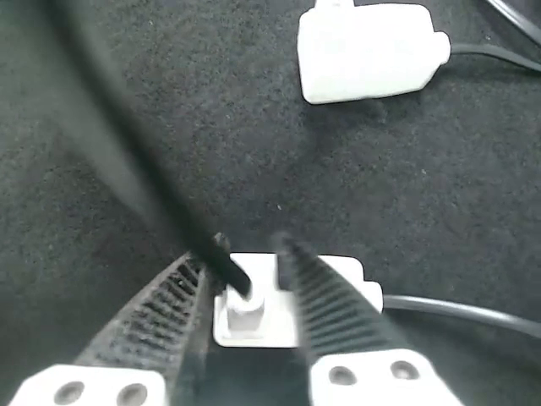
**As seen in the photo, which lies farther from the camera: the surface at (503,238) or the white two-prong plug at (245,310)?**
The surface at (503,238)

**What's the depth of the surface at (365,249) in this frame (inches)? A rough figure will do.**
Approx. 6in

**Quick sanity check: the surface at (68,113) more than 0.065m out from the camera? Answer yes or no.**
Yes

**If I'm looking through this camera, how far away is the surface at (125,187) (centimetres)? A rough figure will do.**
Approx. 15cm

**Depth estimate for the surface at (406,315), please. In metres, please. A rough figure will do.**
Approx. 0.14m

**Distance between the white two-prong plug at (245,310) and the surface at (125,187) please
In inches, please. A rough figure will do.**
Approx. 3in

